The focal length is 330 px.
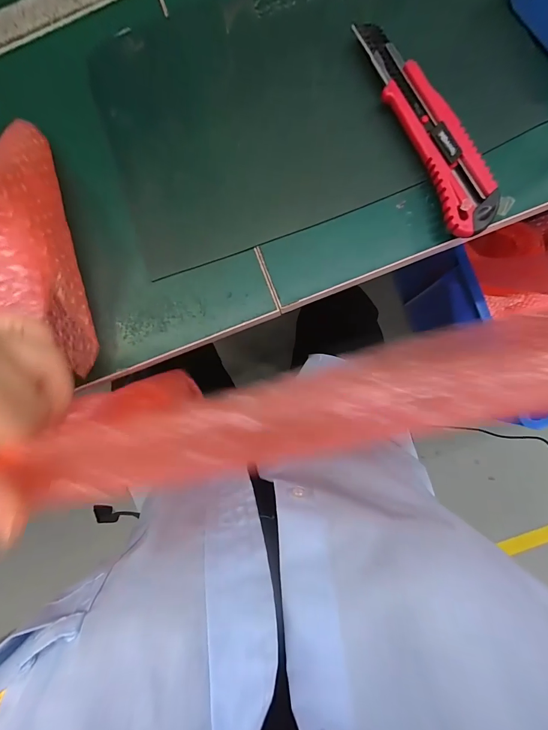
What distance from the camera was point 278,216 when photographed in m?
0.27

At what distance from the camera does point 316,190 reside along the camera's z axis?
267 mm

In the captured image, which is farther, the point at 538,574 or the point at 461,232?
the point at 538,574

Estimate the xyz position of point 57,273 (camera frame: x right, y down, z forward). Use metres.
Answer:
(-0.154, -0.065, 0.238)

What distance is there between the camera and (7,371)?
13.8 centimetres

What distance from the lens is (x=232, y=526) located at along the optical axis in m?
0.18

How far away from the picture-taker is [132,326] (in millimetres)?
278

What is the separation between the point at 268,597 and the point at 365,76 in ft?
1.14

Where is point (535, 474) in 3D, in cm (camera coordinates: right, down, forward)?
(67.1, 28.0, 85.6)

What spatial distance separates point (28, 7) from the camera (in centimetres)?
28.8

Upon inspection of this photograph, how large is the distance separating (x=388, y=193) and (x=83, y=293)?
25.1 centimetres

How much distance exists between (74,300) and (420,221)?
0.891ft

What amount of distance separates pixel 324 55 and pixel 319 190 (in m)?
0.10

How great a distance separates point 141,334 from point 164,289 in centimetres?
4.2

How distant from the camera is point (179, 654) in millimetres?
132

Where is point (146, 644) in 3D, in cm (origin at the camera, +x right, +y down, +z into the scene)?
(-5.0, 11.1, 13.2)

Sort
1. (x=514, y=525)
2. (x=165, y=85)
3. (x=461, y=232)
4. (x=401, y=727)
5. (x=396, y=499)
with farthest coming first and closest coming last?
(x=514, y=525) → (x=165, y=85) → (x=461, y=232) → (x=396, y=499) → (x=401, y=727)

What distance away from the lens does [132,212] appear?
0.916 ft

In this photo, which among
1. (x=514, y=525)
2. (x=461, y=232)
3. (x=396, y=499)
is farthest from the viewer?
(x=514, y=525)

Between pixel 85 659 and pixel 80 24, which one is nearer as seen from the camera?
pixel 85 659

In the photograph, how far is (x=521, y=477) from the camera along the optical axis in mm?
882

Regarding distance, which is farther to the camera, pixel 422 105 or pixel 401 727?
pixel 422 105

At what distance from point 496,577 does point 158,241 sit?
0.31m
